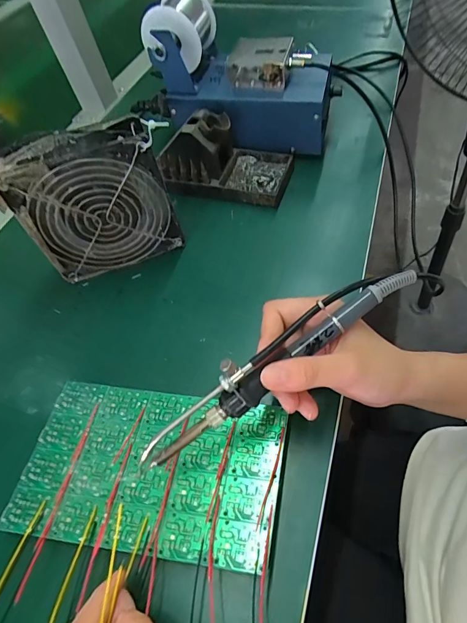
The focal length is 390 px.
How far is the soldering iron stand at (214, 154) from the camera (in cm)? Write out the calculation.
Edge pixels: (164, 146), (292, 172)
Physical size across the line of sight: about 14.5 cm
Size in the image = sqrt((292 - 164)^2 + (172 - 146)^2) = 131 px
Depth = focal length * physical size / size in the image = 390 * 14.5 / 131 = 43.2 cm
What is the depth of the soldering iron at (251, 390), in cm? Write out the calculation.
Edge pixels: (150, 467), (401, 271)
Physical size across the line of sight: about 19.4 cm
Size in the image = sqrt((401 - 150)^2 + (467 - 271)^2) = 318 px
Depth = focal length * physical size / size in the image = 390 * 19.4 / 318 = 23.8 cm
